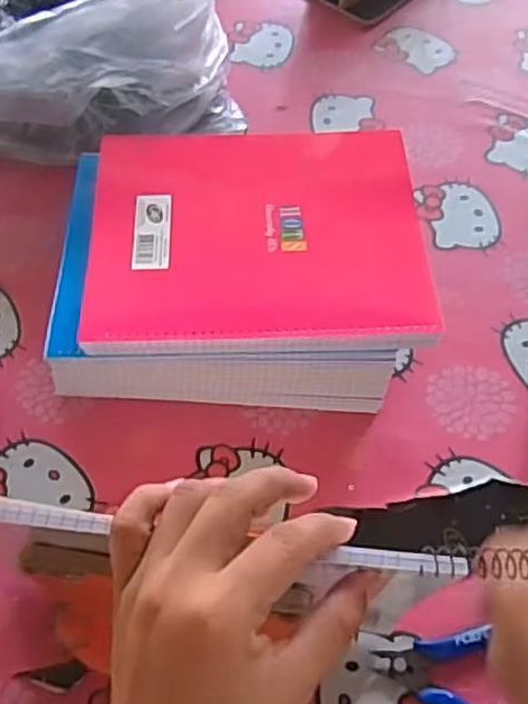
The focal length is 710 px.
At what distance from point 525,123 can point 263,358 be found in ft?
1.341

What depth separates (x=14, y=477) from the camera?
0.526 m

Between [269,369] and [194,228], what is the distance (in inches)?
4.75

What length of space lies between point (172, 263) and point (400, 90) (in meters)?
0.368

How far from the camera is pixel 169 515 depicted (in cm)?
28.8

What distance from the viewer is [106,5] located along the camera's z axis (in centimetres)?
58.3

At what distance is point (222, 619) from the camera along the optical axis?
252 mm

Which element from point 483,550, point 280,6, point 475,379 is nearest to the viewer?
point 483,550

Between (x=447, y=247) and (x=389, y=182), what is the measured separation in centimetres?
10.9

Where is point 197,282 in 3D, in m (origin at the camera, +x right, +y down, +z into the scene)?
(-0.049, -0.051, 0.516)

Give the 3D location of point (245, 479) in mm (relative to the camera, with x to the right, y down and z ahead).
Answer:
(-8, 51, 291)

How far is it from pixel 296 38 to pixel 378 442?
0.485m

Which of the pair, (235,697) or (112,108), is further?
(112,108)

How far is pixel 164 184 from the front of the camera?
1.820 ft

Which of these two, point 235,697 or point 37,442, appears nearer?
point 235,697

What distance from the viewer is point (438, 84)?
0.744 m

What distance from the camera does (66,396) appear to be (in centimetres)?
55.2

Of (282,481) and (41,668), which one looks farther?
(41,668)

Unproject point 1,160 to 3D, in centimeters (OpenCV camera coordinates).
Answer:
(-25.3, -18.5, 67.0)

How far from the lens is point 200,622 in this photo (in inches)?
9.81

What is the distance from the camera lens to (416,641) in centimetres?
47.0

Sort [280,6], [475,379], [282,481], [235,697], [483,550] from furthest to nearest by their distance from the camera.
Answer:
[280,6] → [475,379] → [483,550] → [282,481] → [235,697]

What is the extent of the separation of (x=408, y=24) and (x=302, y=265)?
441 mm
